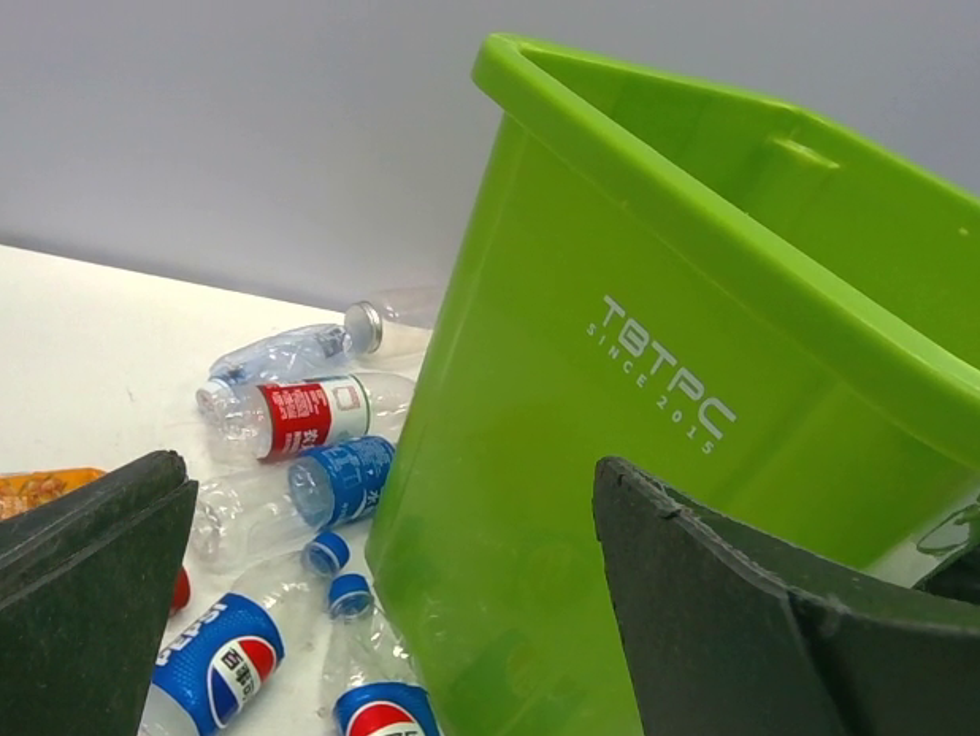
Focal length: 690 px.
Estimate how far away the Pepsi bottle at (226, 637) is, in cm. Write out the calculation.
Real span ≈ 5.4 cm
Edges: (202, 616), (269, 677)
Span in pixels = sqrt((269 - 202)^2 + (677 - 616)^2) = 91 px
Depth = focal length * real span / span in pixels = 690 * 5.4 / 91 = 40.9 cm
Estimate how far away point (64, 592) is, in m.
0.095
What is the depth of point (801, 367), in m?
0.215
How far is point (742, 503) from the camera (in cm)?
24.3
